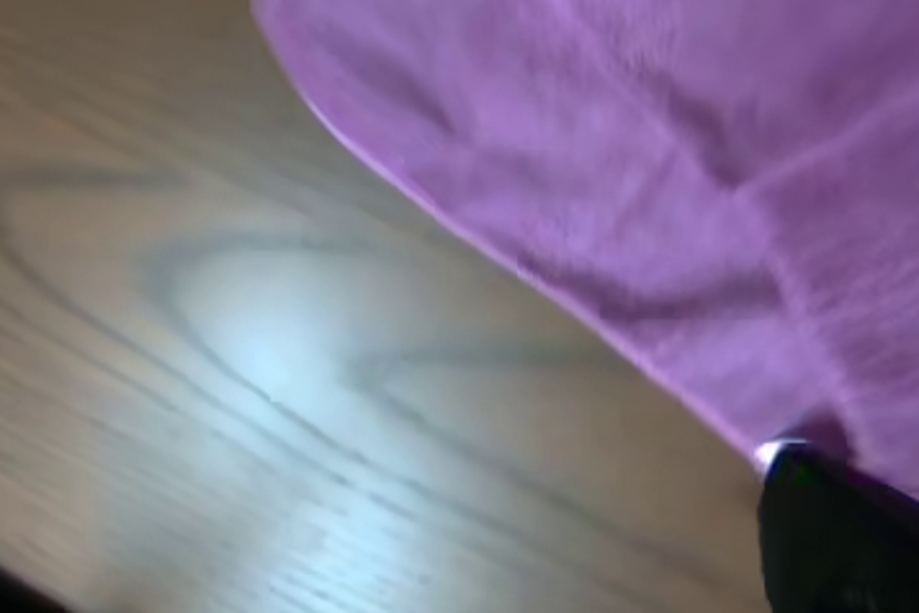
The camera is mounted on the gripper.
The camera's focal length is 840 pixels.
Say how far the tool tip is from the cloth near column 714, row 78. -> 22.5cm.
